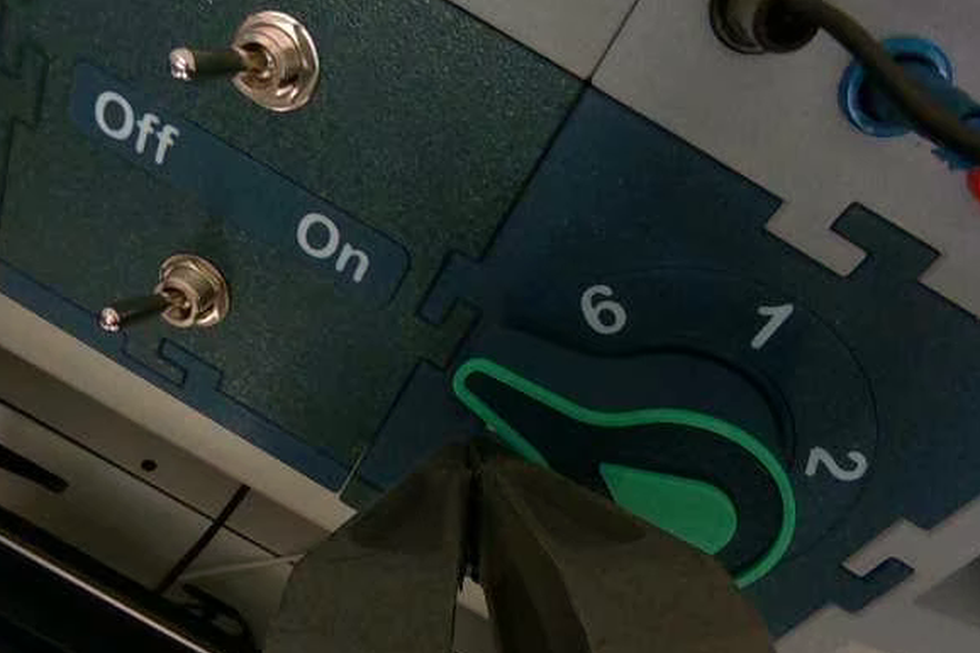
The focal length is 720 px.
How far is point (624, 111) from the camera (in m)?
0.117
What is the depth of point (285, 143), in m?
0.135
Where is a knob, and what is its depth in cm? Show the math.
Location: (267, 58)
Opposite edges: (237, 86), (262, 12)
Apparent span = √((262 − 237)² + (86 − 12)²) = 78 px
True span ≈ 1.4 cm
Depth = focal length × true span ÷ apparent span = 720 × 1.4 ÷ 78 = 12.9 cm
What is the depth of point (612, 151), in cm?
12.0
